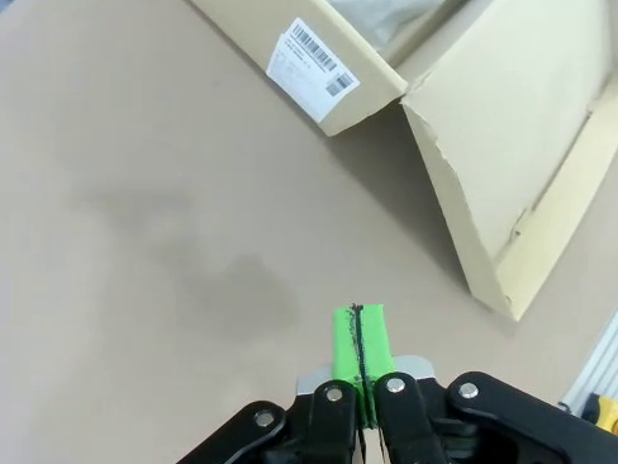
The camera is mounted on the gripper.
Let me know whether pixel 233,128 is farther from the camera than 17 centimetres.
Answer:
Yep
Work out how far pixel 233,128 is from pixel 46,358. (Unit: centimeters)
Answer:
Around 20.8 centimetres
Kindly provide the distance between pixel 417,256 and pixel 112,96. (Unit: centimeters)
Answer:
Around 25.6 centimetres
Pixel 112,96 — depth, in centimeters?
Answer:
Around 28.6 centimetres
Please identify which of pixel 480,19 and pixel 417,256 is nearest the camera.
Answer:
Pixel 480,19
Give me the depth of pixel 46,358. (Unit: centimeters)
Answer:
Around 27.2 centimetres
